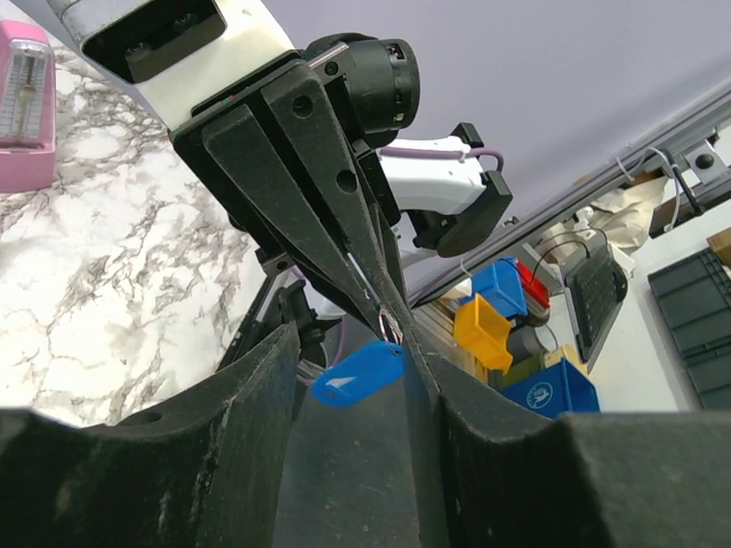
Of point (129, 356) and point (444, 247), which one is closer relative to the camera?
point (444, 247)

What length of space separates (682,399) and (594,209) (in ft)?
4.252

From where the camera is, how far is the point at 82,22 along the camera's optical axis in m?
0.125

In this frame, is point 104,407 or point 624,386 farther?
point 624,386

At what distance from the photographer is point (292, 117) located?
6.56 inches

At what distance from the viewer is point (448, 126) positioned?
2.481ft

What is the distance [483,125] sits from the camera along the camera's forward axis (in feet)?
2.440

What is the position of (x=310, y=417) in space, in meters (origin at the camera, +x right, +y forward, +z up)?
(-0.093, 0.710, -0.219)

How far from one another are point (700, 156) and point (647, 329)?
2156 millimetres

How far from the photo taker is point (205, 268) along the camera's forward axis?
2.335 ft

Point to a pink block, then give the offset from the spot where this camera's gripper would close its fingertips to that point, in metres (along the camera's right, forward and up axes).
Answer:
[24,109], offset (-0.385, 0.354, 0.213)

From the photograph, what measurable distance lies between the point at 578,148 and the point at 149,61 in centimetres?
73.9

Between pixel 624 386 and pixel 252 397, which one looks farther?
pixel 624 386

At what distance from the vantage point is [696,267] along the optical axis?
2.438 metres

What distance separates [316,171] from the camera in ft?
0.583

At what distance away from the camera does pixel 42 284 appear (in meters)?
0.539

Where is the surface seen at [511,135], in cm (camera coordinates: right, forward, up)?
(23.9, 74.8, 24.2)

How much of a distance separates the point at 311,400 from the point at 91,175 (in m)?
0.478
